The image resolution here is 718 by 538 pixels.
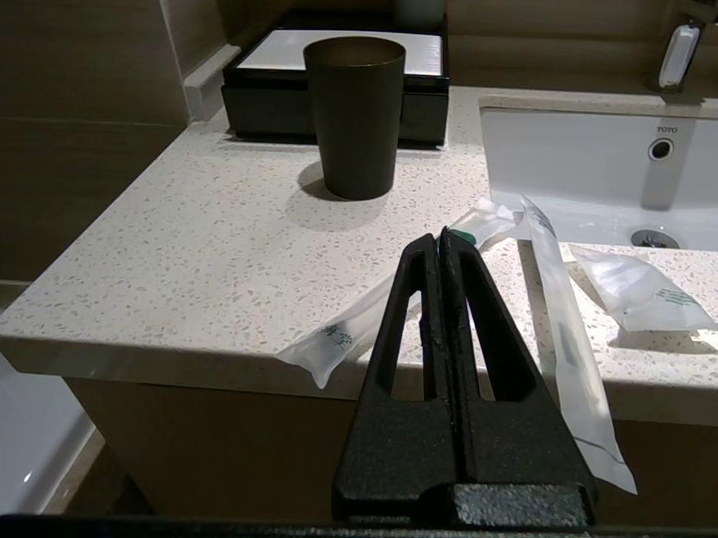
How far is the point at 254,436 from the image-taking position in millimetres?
351

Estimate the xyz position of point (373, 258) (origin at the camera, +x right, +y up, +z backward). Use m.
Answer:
(0.011, 0.008, -0.346)

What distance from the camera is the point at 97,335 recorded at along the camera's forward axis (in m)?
0.30

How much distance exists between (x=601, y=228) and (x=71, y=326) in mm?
515

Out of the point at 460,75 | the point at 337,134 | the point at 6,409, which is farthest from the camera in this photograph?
the point at 460,75

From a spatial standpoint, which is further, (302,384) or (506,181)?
(506,181)

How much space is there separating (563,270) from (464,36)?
47.5 cm

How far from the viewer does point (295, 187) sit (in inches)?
16.74

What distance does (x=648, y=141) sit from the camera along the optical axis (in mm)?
520

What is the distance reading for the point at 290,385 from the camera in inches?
11.65

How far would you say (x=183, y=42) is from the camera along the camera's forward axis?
506 millimetres

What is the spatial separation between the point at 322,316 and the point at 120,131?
392 mm

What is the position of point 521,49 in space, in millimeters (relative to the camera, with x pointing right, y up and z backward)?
(223, 300, -649)

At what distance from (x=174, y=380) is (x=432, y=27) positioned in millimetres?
489

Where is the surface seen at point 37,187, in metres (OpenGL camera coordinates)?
(-0.393, 0.100, -0.626)

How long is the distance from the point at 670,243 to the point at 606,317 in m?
0.29

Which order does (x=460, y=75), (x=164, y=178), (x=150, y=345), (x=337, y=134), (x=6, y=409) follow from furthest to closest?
(x=460, y=75), (x=6, y=409), (x=164, y=178), (x=337, y=134), (x=150, y=345)

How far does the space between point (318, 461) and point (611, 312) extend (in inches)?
9.11

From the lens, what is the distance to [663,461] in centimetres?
30.2

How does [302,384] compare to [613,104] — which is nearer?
[302,384]

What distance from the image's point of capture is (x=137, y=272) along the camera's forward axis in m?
0.34

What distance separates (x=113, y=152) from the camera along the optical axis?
22.69 inches

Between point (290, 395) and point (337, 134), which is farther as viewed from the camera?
point (337, 134)
